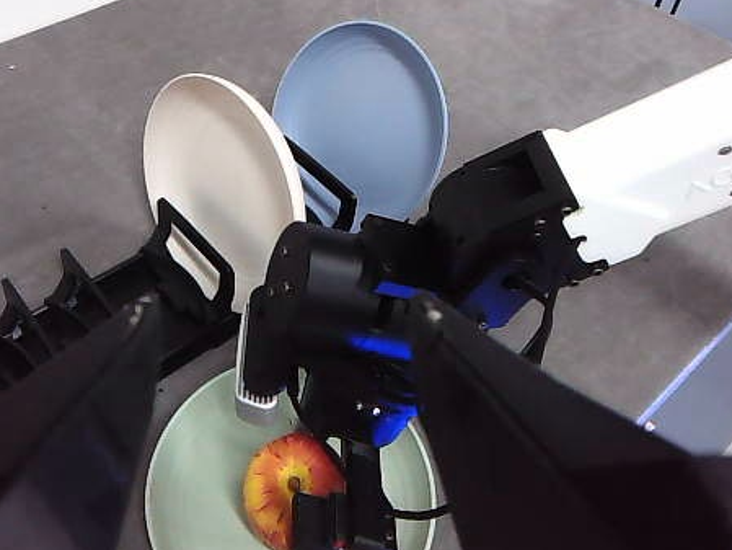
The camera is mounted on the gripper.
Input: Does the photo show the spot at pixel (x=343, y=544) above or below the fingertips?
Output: below
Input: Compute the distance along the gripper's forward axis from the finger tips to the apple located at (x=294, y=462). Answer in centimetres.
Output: 26.5
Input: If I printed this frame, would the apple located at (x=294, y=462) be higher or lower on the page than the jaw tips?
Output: lower
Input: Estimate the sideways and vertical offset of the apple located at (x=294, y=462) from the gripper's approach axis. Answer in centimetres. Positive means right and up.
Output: [0.5, -27.0]
